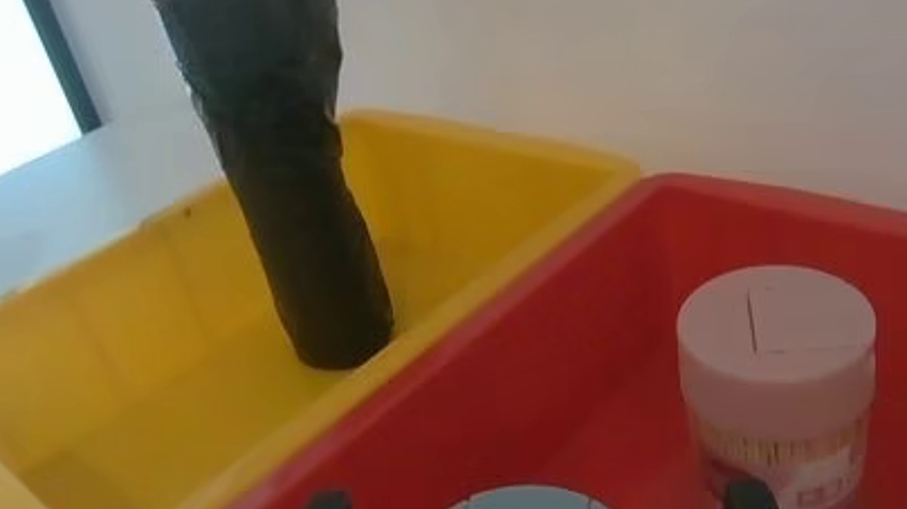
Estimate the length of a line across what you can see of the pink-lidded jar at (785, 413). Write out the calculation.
Real size ≈ 4.6 cm
Endpoints: (687, 410), (871, 417)
Size in pixels = sqrt((871 - 687)^2 + (417 - 410)^2) = 184 px
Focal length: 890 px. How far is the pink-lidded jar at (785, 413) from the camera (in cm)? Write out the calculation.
Depth = focal length * real size / size in pixels = 890 * 4.6 / 184 = 22.2 cm
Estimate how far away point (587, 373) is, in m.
0.315
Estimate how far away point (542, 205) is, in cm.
37.4
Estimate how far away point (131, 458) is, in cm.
35.3
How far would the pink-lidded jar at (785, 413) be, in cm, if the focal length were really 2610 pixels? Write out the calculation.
Depth = focal length * real size / size in pixels = 2610 * 4.6 / 184 = 65.2 cm
